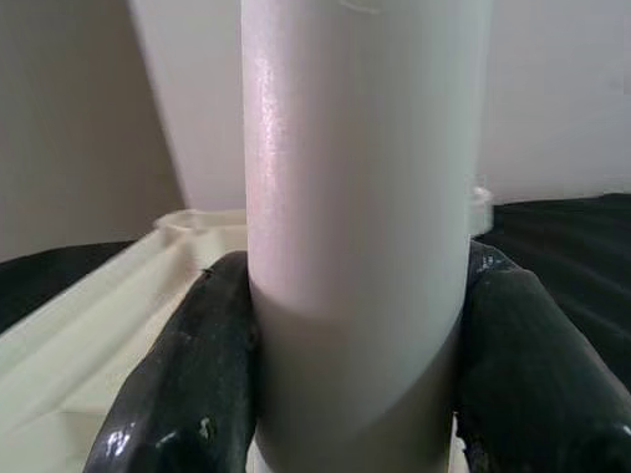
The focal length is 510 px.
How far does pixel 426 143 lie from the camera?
0.210 feet

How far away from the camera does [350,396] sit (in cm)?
6.9

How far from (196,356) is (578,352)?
0.046 m

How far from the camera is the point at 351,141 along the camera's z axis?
63 millimetres

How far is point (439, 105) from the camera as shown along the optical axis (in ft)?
0.209

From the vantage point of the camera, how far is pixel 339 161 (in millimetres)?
64

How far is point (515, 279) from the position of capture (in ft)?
0.242

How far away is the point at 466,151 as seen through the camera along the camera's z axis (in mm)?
69

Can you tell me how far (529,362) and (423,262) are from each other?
0.68 inches

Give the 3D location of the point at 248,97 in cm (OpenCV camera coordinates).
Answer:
(-1.0, -2.0, 7.2)

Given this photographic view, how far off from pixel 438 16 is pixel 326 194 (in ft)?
0.084

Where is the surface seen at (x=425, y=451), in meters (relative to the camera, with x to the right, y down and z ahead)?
(0.016, 0.032, 0.075)

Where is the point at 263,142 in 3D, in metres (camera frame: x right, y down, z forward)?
(-0.007, -0.013, 0.070)

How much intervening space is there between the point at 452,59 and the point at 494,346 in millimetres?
37

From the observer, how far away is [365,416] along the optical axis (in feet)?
0.228

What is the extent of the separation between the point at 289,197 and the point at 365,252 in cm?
1.2

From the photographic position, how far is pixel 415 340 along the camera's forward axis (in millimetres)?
68
